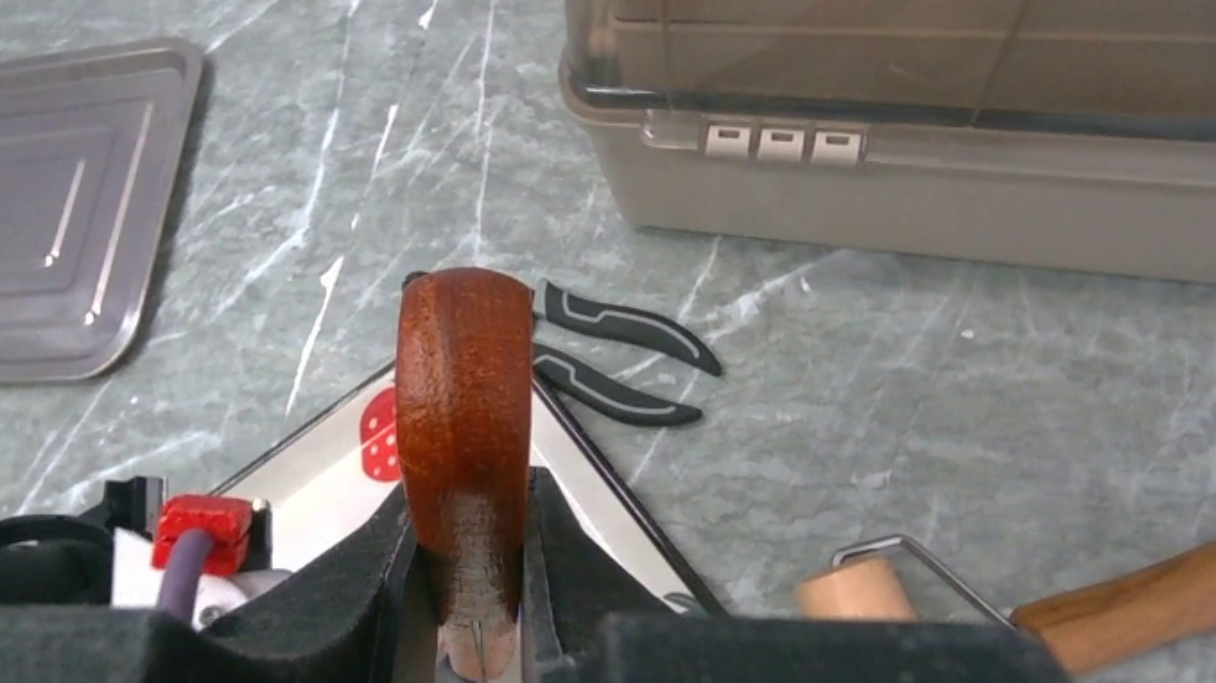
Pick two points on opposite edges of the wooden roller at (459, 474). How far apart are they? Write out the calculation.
Physical size ≈ 1.5 cm
Edges: (402, 474), (528, 474)
Size in pixels = 528 - 402 = 126 px
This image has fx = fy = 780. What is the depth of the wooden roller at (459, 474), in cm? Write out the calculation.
Depth = focal length * physical size / size in pixels = 780 * 1.5 / 126 = 9.3 cm
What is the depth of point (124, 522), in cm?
23.2
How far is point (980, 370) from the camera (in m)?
0.357
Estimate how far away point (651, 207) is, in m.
0.389
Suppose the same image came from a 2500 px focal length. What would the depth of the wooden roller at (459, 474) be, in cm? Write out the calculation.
Depth = focal length * physical size / size in pixels = 2500 * 1.5 / 126 = 29.8 cm
